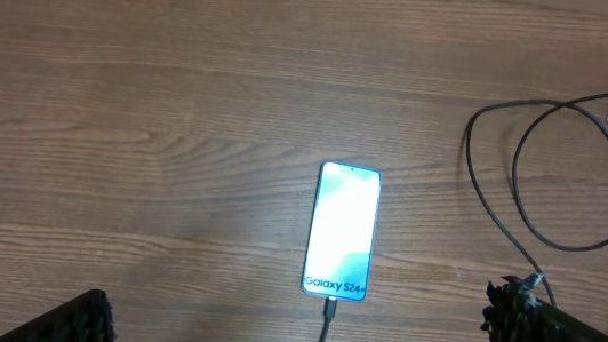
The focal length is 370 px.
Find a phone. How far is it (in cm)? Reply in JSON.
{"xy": [337, 269], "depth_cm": 43.3}
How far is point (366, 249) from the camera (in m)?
0.440
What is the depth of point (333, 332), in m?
0.427
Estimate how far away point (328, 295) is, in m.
0.427
